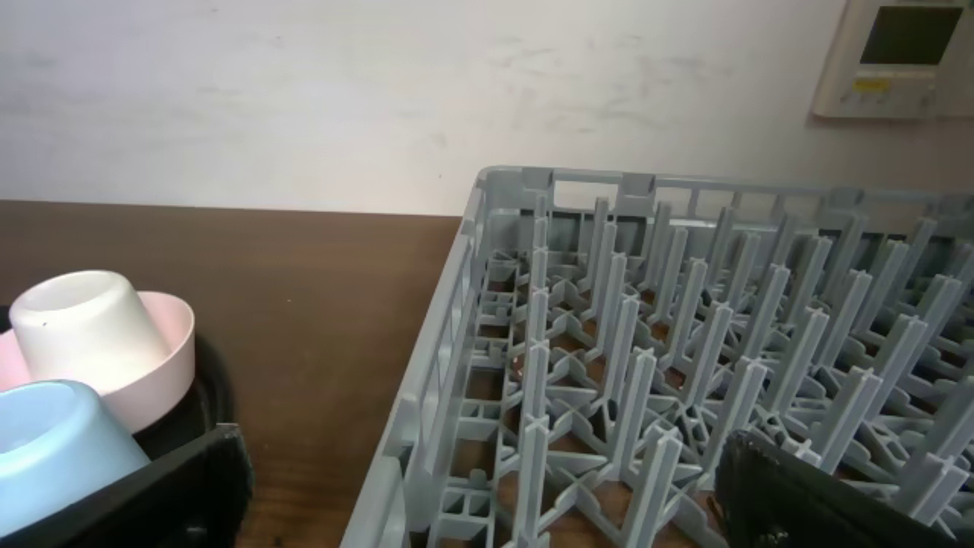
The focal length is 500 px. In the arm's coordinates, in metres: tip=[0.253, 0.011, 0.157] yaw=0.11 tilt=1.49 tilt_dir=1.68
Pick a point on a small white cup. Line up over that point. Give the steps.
Small white cup: pixel (89, 337)
Going straight down, the gripper lands: below the picture
Offset right in the picture ≈ -0.223 m
Offset up in the picture ≈ 0.156 m
Picture right, in the arm's axes = (cos(yaw), sin(yaw)) = (cos(0.11), sin(0.11)) = (0.994, 0.110)
Picture up, in the arm's axes = (-sin(yaw), cos(yaw)) = (-0.110, 0.994)
Move = offset right × picture right + offset up × picture up = -0.223 × (0.994, 0.110) + 0.156 × (-0.110, 0.994) = (-0.239, 0.131) m
Target = tip + move = (0.253, 0.011) + (-0.239, 0.131) = (0.014, 0.142) m
Length of the move = √((-0.239)² + 0.131²) = 0.273 m
Lined up before moving (within 0.02 m)? 0.273 ≥ 0.02, so no
